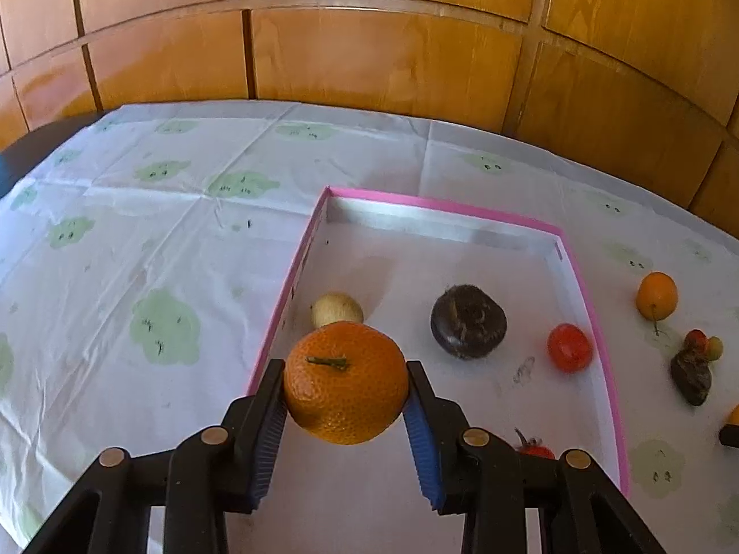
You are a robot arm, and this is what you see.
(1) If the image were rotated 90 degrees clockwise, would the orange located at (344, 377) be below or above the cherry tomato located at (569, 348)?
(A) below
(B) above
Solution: (B) above
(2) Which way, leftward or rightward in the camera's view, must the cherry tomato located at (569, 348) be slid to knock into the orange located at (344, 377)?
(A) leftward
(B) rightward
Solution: (A) leftward
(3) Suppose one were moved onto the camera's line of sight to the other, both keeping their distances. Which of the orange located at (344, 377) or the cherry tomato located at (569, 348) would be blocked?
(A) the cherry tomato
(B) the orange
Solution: (A) the cherry tomato
